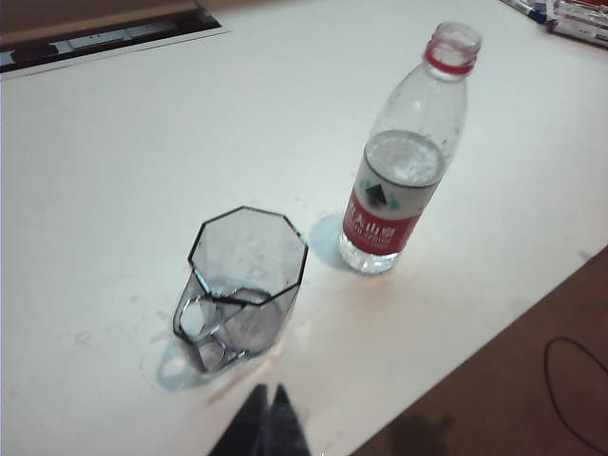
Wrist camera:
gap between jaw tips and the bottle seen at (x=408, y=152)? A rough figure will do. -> around 25 cm
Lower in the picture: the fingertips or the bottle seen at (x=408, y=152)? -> the fingertips
